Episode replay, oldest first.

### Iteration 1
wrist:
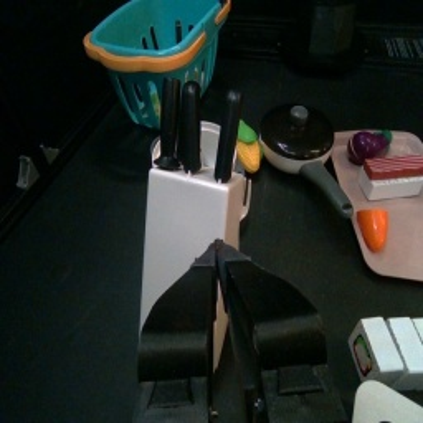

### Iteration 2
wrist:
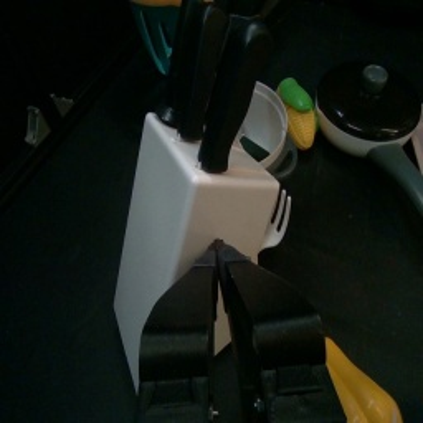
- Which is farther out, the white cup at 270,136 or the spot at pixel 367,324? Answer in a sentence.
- My answer is the white cup at 270,136.
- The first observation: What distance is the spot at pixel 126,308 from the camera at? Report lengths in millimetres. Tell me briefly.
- About 321 millimetres from the camera.
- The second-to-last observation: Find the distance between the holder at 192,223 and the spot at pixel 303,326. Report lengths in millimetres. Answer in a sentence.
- It's about 154 millimetres.
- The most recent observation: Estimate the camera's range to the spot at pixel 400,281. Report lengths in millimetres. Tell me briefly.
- Looks like 257 millimetres.
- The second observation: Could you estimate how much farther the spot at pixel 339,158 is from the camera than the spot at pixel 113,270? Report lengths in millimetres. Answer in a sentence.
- The gap is 46 millimetres.
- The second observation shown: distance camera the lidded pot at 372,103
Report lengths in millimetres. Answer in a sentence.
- The lidded pot at 372,103 sits about 322 millimetres away.
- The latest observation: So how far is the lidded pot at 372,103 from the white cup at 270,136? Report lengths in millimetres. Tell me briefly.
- approx 132 millimetres
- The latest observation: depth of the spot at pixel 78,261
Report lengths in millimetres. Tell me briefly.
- Around 302 millimetres.
